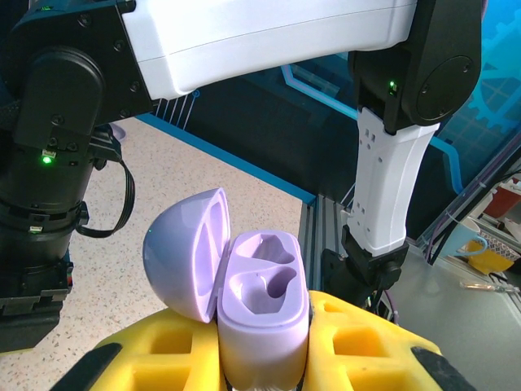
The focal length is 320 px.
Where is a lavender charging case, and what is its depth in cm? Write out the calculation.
Pixel: (250, 280)
Edges: (174, 204), (304, 361)
Span in pixels = √((304 − 174)² + (361 − 204)²) = 204 px
True span ≈ 4.5 cm
Distance from the camera = focal length × true span ÷ span in pixels = 320 × 4.5 ÷ 204 = 7.1 cm
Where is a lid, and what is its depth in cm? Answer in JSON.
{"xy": [187, 240], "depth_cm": 6.3}
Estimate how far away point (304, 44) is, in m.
0.203
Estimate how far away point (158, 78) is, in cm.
17.6
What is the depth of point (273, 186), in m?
0.744
